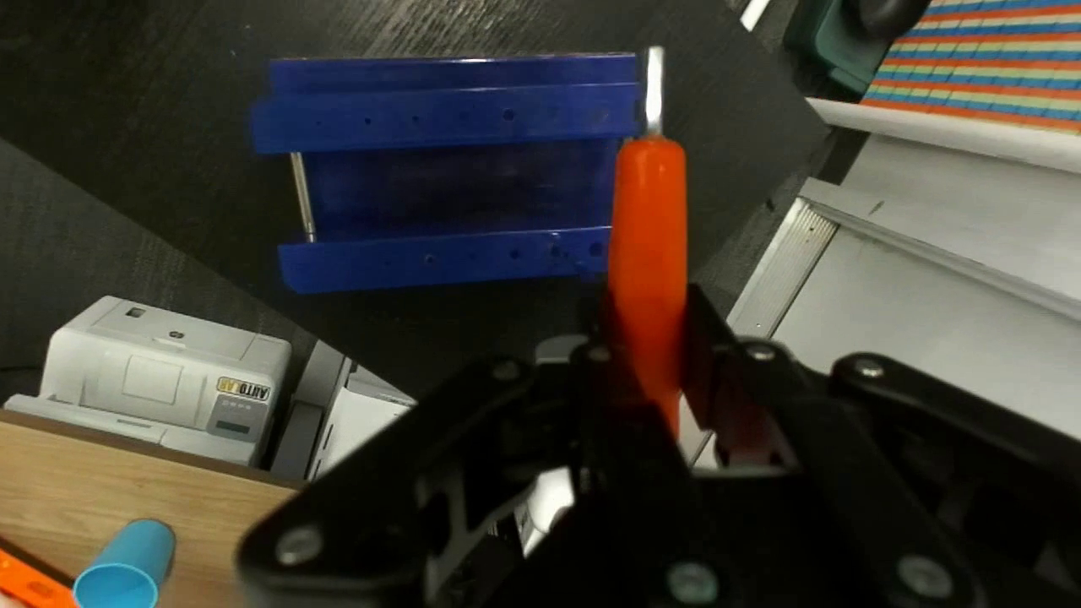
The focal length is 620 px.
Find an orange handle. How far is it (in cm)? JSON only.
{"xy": [649, 228], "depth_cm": 14.9}
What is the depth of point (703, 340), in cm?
14.1
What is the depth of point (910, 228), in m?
1.359
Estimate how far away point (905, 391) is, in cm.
11.2
